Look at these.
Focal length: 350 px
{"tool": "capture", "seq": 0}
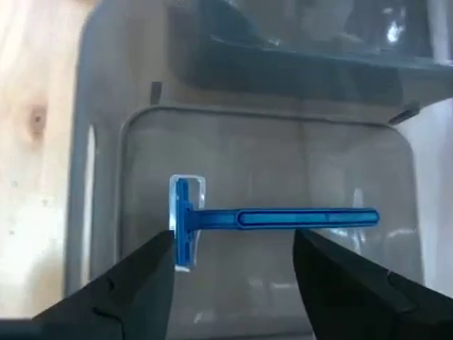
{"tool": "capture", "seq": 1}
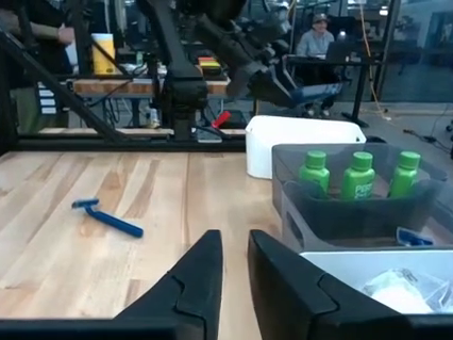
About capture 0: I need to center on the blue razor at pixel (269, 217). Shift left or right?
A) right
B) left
A) right

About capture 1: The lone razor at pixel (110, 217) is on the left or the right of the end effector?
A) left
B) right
A) left

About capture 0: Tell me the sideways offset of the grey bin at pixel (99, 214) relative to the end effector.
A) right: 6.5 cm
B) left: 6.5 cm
B) left: 6.5 cm

